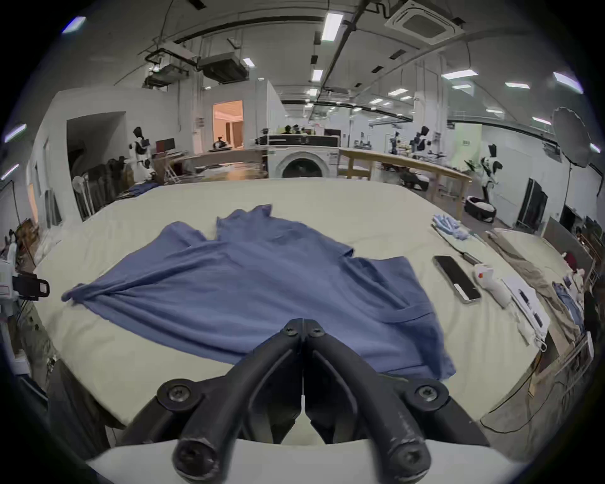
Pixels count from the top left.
**Question:** Distance of the spot at pixel 313,163 from the lens?
**Answer:** It's 139 cm away.

**Question:** Camera-to-spot at pixel 170,342 range?
**Answer:** About 17 cm.

**Question:** what is distance of the spot at pixel 318,108 to the camera
**Answer:** It's 616 cm away.

**Question:** Which is further into the scene, the spot at pixel 197,140 or the spot at pixel 284,123?
**Answer:** I think the spot at pixel 284,123.

**Question:** distance camera the spot at pixel 164,231
**Answer:** Looks like 39 cm.

